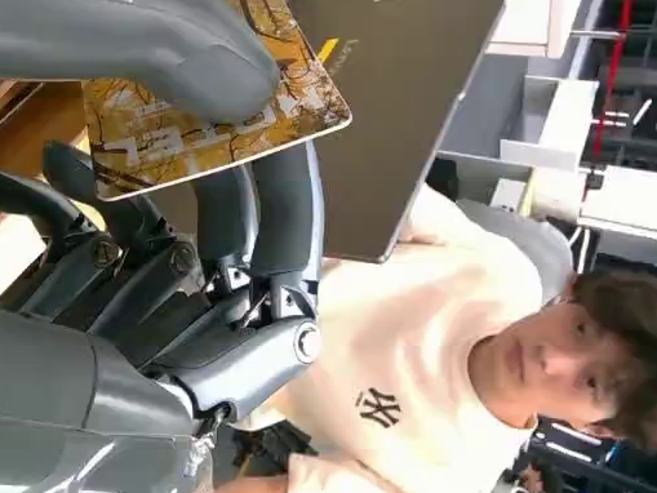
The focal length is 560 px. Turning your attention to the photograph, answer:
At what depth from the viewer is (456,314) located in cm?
89.7

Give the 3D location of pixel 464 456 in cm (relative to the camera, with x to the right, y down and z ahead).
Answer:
(20.0, 31.4, 87.2)

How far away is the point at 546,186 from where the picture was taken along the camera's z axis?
2841mm

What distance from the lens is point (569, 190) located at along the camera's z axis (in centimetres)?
286.4

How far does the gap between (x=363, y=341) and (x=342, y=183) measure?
582 mm

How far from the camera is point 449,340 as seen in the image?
88.1 cm

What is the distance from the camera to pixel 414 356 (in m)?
0.89

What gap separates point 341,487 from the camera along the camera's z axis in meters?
0.89

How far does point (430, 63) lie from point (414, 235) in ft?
1.98

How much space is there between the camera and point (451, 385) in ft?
2.85

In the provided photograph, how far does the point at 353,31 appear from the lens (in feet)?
1.58

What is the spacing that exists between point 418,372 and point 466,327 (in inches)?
3.97

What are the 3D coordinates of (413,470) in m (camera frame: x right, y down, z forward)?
(0.128, 0.345, 0.889)

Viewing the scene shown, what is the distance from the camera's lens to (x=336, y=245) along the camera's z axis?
33.7 cm

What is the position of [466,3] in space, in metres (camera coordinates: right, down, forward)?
(0.101, -0.181, 0.419)
